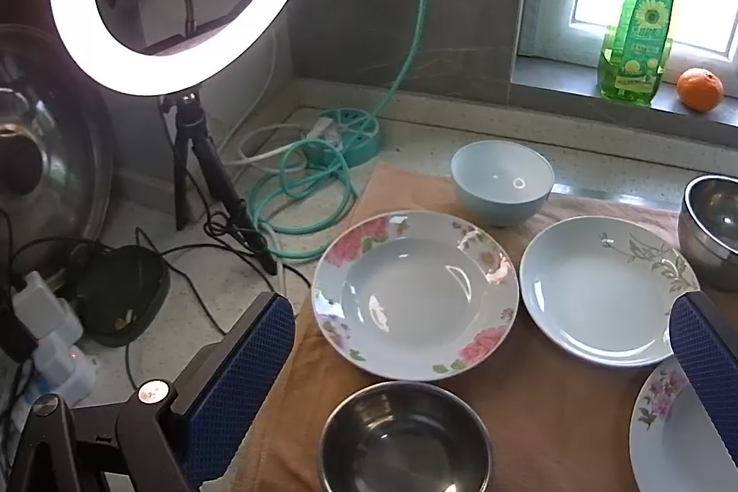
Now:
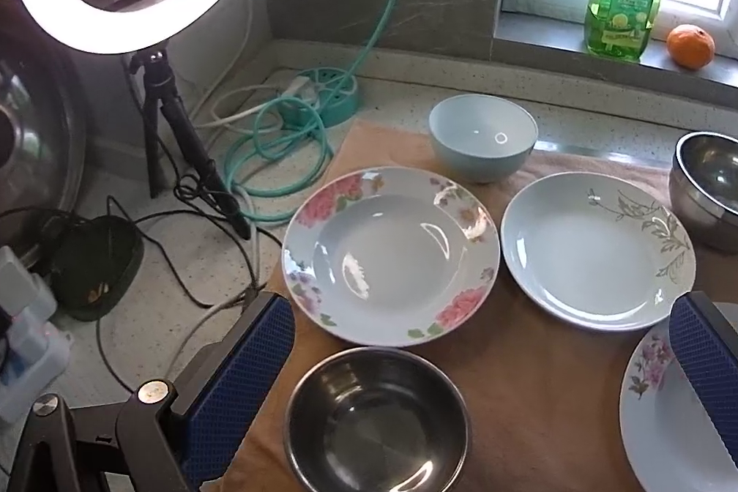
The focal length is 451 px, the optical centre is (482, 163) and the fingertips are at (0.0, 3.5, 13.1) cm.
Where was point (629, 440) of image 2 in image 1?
[638, 467]
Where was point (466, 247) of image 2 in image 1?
[487, 288]
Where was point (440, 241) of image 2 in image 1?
[462, 283]
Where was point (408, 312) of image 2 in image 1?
[432, 349]
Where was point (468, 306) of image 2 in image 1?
[490, 343]
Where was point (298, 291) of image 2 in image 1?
[328, 327]
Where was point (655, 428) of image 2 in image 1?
[663, 456]
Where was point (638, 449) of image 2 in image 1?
[646, 476]
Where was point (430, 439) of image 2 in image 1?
[454, 466]
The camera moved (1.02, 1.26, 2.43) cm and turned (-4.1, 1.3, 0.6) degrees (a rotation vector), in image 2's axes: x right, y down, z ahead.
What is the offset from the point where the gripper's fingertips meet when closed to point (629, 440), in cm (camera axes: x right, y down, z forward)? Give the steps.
Same point in image 1: (638, 467)
Lens distortion: too large to triangulate
Estimated depth ≈ 25.0 cm
Right of the camera ≈ 9.9 cm
Down from the camera ≈ 18.6 cm
From the fingertips = (right, down, depth) − fingertips = (9.9, 18.6, 25.0) − (0.0, 3.5, 13.1) = (9.9, 15.1, 11.9) cm
Between the fingers? no
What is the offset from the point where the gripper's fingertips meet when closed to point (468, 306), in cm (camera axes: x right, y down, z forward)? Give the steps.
Same point in image 1: (490, 343)
Lens distortion: too large to triangulate
Estimated depth ≈ 32.1 cm
Right of the camera ≈ -1.0 cm
Down from the camera ≈ 10.5 cm
From the fingertips = (right, down, depth) − fingertips = (-1.0, 10.5, 32.1) − (0.0, 3.5, 13.1) = (-1.0, 7.0, 19.0) cm
Between the fingers? no
